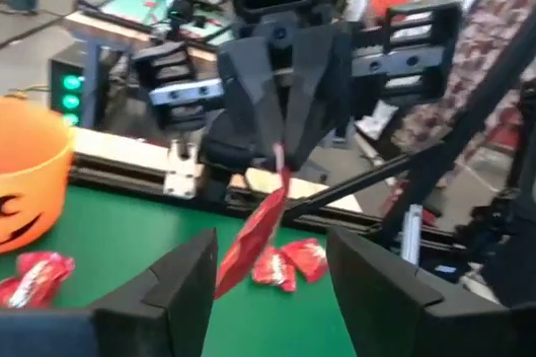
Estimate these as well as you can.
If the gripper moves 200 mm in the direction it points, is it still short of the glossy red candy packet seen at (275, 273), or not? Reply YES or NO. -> YES
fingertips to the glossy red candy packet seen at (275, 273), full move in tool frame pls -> right 32 mm; down 235 mm; forward 320 mm
